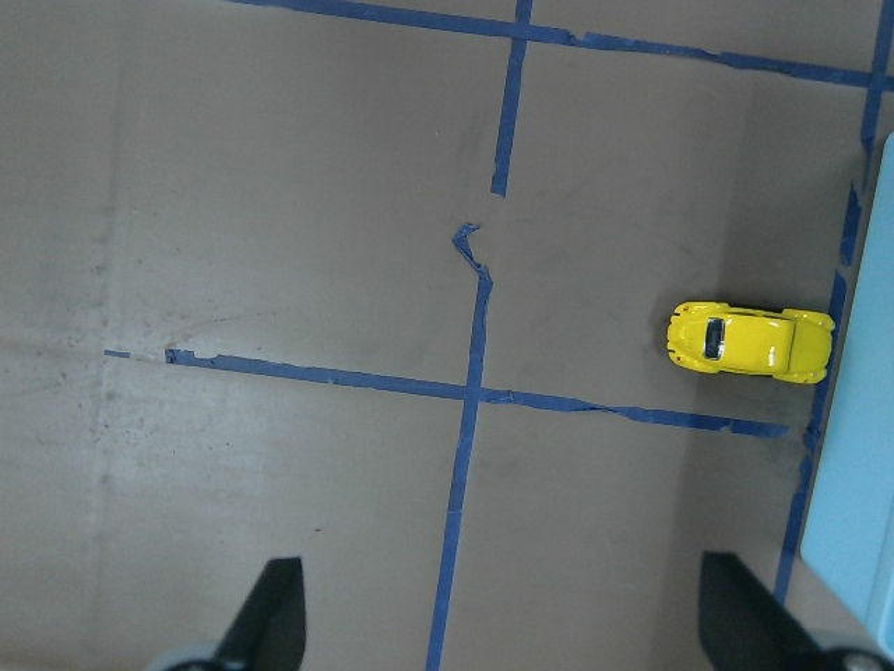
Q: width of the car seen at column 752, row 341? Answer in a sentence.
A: From the image, the width of the car seen at column 752, row 341 is estimated at 1.6 inches.
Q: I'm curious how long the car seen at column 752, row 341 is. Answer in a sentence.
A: Taking its longest dimension, the car seen at column 752, row 341 measures about 4.1 inches.
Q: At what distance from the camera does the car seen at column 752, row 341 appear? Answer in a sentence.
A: The car seen at column 752, row 341 has a depth from the camera of 15.9 inches.
